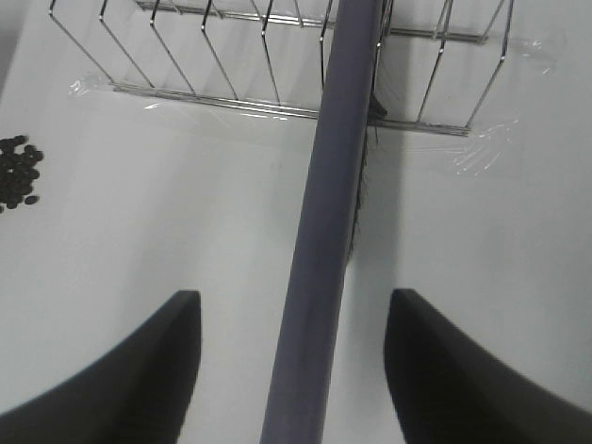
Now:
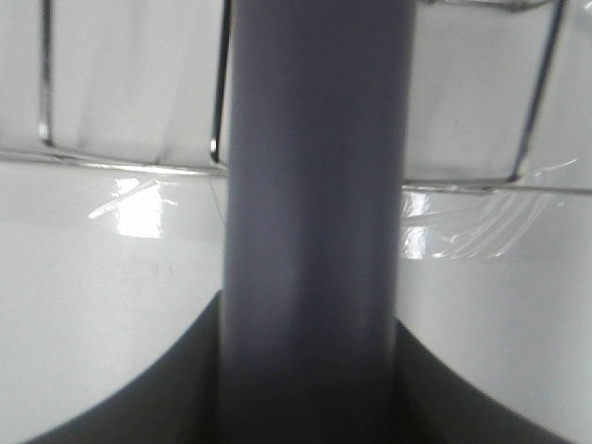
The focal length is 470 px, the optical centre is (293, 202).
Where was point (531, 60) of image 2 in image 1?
[491, 68]
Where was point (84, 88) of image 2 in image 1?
[252, 72]
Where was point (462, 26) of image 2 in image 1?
[451, 50]
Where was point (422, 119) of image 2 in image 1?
[428, 95]
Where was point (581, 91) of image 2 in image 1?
[522, 85]
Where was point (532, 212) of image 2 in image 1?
[495, 150]
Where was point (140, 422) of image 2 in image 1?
on the gripper
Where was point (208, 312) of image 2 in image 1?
on the gripper
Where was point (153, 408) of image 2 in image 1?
on the gripper
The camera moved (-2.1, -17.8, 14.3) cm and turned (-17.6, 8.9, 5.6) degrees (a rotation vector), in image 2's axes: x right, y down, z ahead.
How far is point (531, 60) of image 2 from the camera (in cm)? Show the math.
In image 1: (491, 68)
Lens distortion: small
Without the rotation = (491, 68) rotated by (17.6, -8.9, -5.6) degrees = (410, -115)
Parallax in y = -115 - 60 = -175 px
Pixels from centre = -115 - 202 = -317 px
Depth = (focal length * move down - pixels from centre * move ahead) / parallax = (470 * (-17.8) - (-317) * 14.3) / (-175) = (-8366 - (-4533.1)) / (-175) = -3832.9 / (-175) = 21.9 cm
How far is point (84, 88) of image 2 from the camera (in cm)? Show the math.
In image 1: (252, 72)
Lens distortion: small
Without the rotation = (252, 72) rotated by (17.6, -8.9, -5.6) degrees = (141, -102)
Parallax in y = -102 - 88 = -190 px
Pixels from centre = -102 - 202 = -304 px
Depth = (focal length * move down - pixels from centre * move ahead) / parallax = (470 * (-17.8) - (-304) * 14.3) / (-190) = (-8366 - (-4347.2)) / (-190) = -4018.8 / (-190) = 21.2 cm
